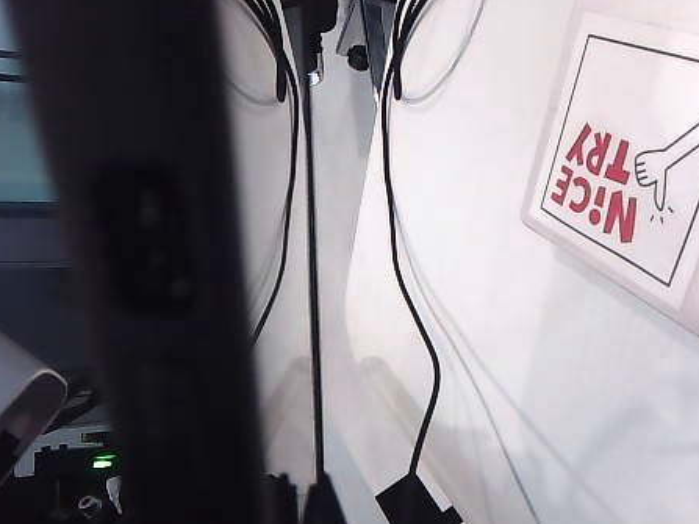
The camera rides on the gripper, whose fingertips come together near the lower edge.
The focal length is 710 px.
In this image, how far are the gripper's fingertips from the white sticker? About 21.9 cm
